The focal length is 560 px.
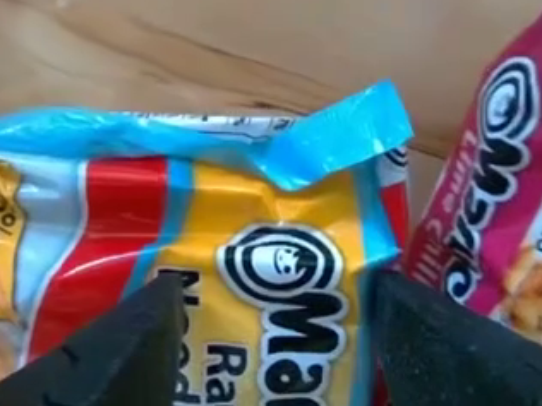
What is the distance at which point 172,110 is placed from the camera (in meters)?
0.12

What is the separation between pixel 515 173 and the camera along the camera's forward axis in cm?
9.4

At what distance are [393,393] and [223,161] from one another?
0.05 meters

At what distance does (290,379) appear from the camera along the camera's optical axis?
11.0 centimetres

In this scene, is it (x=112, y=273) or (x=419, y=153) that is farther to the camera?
(x=419, y=153)

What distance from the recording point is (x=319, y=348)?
0.11m

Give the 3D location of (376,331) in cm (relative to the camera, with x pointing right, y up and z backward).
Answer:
(1.9, -2.3, -10.3)

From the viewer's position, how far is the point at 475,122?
98mm

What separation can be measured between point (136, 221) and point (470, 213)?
0.196 feet

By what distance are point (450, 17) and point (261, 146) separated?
0.152ft

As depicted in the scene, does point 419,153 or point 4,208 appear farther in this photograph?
point 419,153

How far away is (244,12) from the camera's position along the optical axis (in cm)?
11.1

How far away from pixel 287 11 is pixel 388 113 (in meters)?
0.03

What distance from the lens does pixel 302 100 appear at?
4.67 inches

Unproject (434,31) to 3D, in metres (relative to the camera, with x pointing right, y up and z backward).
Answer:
(0.032, 0.034, -0.113)

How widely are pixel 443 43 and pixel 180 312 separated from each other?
0.243 ft

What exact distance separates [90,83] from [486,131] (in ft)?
0.26

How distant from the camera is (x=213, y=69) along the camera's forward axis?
0.12m

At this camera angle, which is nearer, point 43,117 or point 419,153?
point 43,117

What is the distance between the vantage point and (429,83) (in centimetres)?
11.7

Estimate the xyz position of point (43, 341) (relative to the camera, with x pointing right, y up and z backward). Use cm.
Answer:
(-4.5, -2.7, -10.6)
